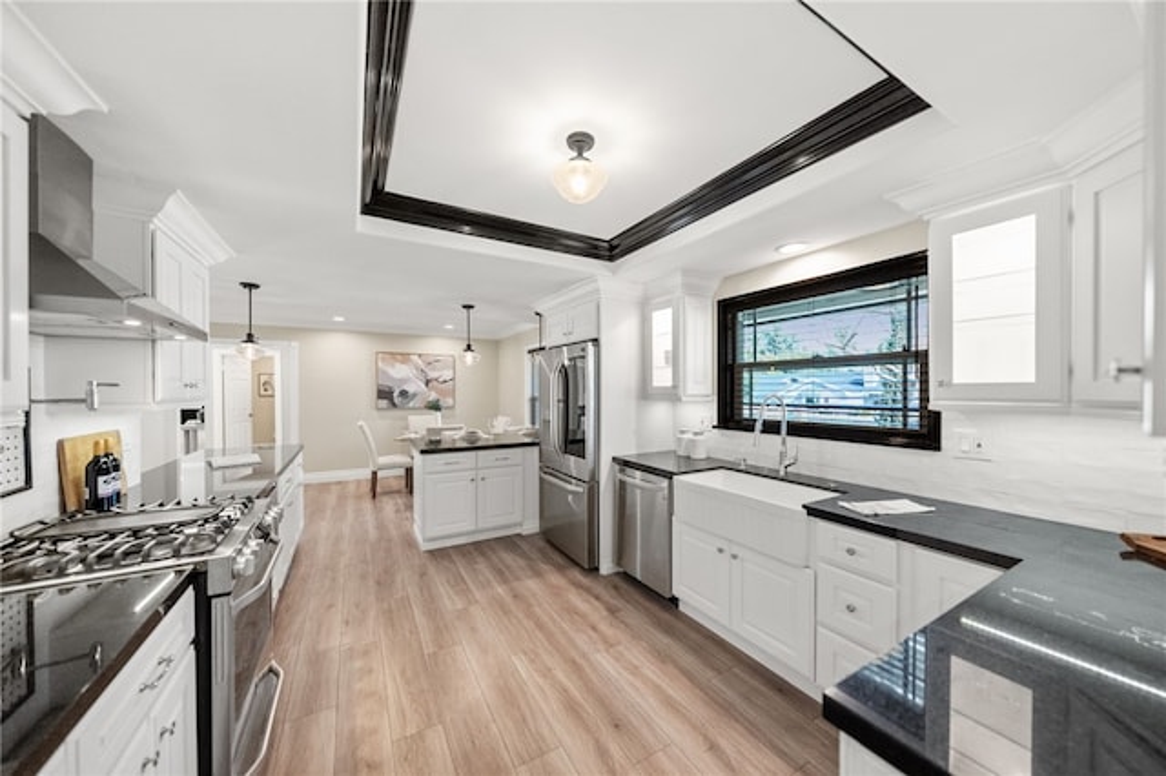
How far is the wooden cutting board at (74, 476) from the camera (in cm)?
184.8
